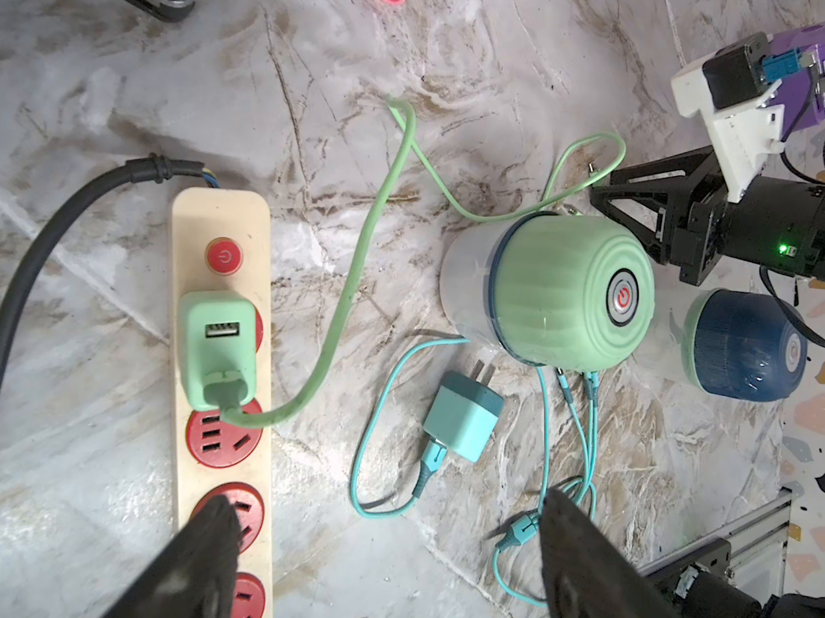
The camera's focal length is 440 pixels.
Q1. How far must you still advance to be level with the green adapter seen at (216, 322) (cm)? Answer in JSON.
A1. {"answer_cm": 8.2}

Q2. Which horizontal and vertical shift centers the end effector on the power strip (cm)? Answer in JSON. Count right and down as positive.
A2. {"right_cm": -8.3, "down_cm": -1.0}

Q3. So how far away from us is the power strip in this picture (cm)? Answer in JSON.
A3. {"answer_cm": 21.6}

Q4. quick check: the green adapter seen at (216, 322) left or right of the tool tip
Answer in JSON.
A4. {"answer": "left"}

Q5. How far is the teal adapter seen at (463, 417) displaced sideways from the gripper fingers (cm)? Answer in JSON. Count right as positive.
A5. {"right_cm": 4.9}

Q6. Robot, how far forward along the approach axis is the teal adapter seen at (463, 417) from your fingertips (cm)? Answer in JSON.
A6. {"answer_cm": 15.2}

